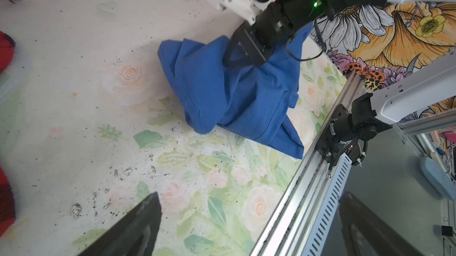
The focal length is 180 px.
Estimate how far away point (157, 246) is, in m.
0.277
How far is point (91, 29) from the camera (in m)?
0.357
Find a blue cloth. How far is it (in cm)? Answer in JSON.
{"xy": [240, 97], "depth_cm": 34.3}
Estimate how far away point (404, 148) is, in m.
0.678
